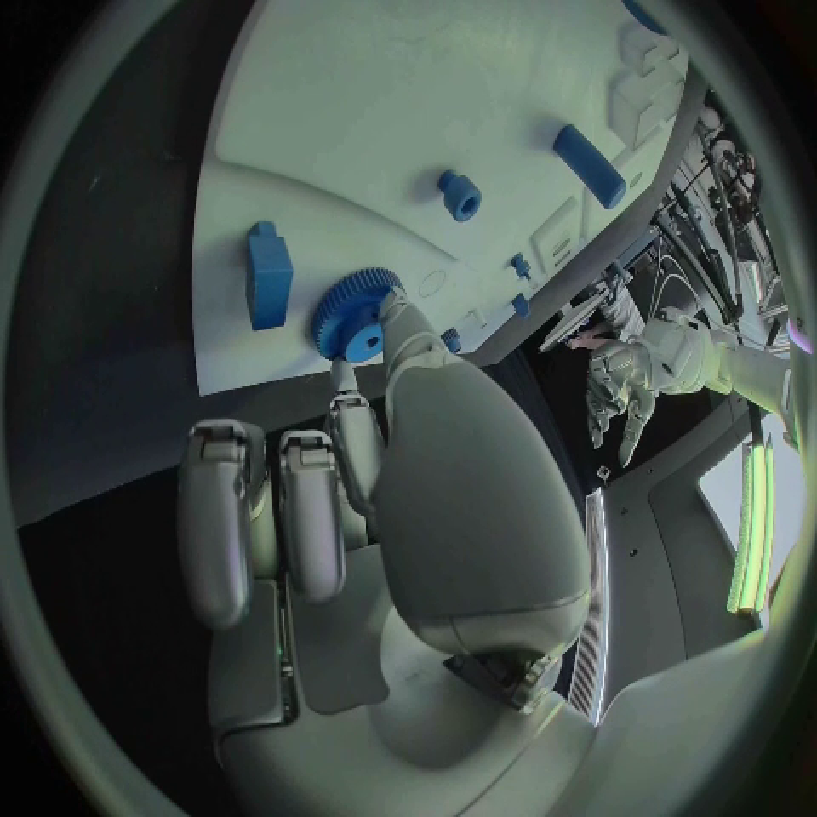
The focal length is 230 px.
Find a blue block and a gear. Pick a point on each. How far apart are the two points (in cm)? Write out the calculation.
Blue block: pixel (266, 271), depth: about 5.4 cm
Gear: pixel (353, 315), depth: about 12.1 cm
Offset in the image plane: about 1.5 cm
Depth offset = 12.1 - 5.4 = 6.7 cm
Straight-line distance = sqrt(offset in the image plane^2 + depth offset^2) = sqrt(1.5^2 + 6.7^2) = 6.9 cm
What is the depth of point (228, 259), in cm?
6.4
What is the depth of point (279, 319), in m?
0.07
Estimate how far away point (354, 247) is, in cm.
9.5
